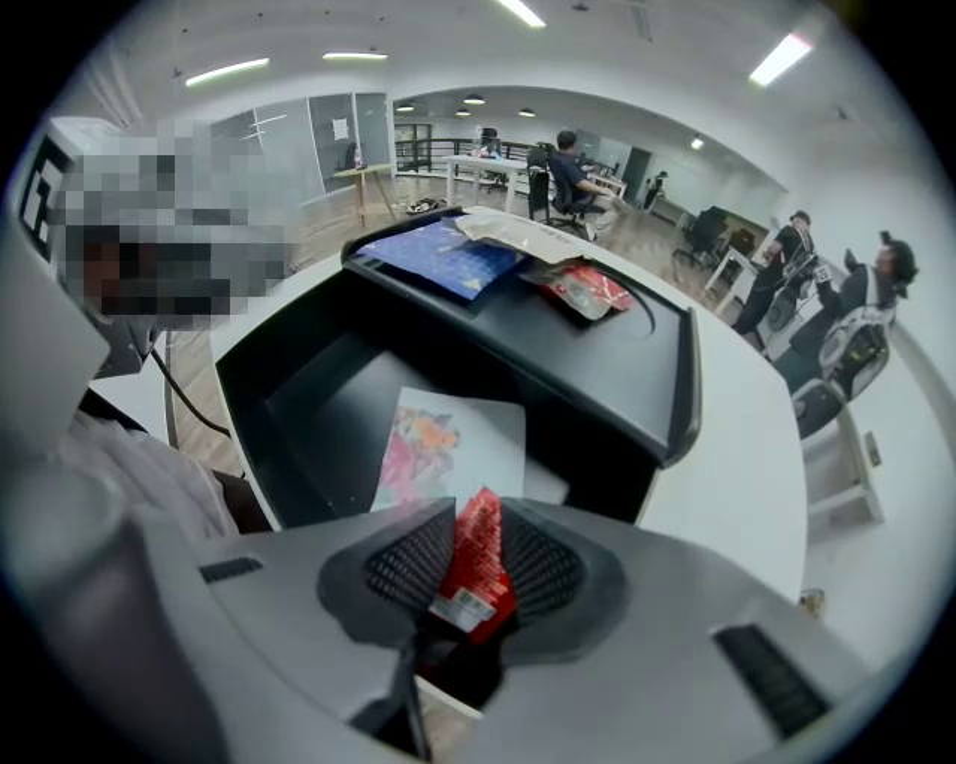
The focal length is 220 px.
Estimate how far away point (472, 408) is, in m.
0.146
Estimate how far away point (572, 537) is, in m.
0.063
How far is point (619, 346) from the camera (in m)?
0.112
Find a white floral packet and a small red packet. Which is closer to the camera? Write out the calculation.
White floral packet: at (447, 443), depth ~ 13.1 cm
Small red packet: at (475, 567), depth ~ 9.7 cm
Compare the depths: 9.7 < 13.1
Answer: small red packet
